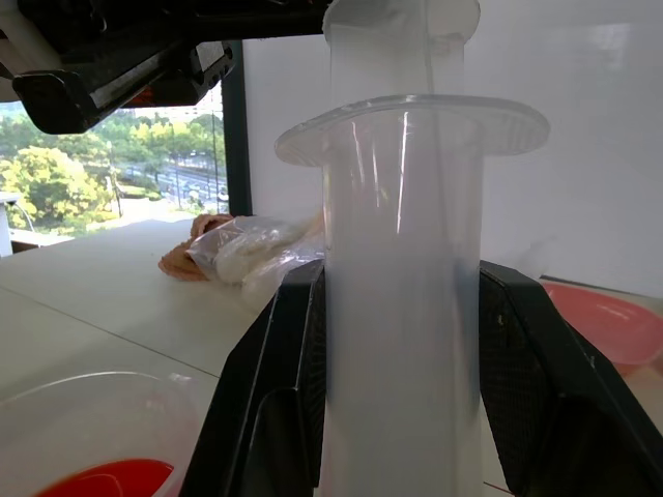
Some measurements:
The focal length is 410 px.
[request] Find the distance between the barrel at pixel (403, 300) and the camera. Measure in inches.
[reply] 3.2 inches
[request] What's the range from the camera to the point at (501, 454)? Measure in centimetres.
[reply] 7.0 centimetres
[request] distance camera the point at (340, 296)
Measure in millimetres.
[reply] 86 millimetres
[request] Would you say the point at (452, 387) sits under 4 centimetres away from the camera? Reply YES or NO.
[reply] NO
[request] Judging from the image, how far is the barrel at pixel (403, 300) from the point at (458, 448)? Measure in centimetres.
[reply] 3.4 centimetres
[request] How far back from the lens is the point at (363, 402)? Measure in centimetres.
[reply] 8.5 centimetres
